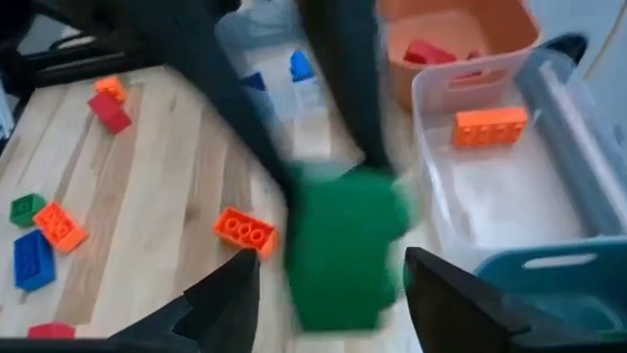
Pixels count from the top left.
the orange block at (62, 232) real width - 3.4 cm.
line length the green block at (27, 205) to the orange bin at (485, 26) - 62.5 cm.
